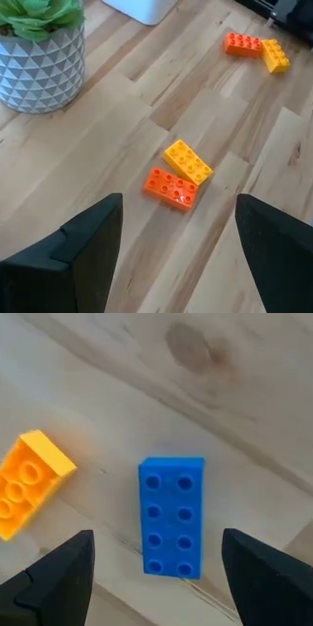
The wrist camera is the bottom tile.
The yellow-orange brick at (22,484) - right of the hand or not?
No
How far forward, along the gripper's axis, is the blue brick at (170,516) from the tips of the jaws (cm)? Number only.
4.8
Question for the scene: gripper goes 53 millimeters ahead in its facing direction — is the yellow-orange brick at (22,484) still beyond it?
Yes
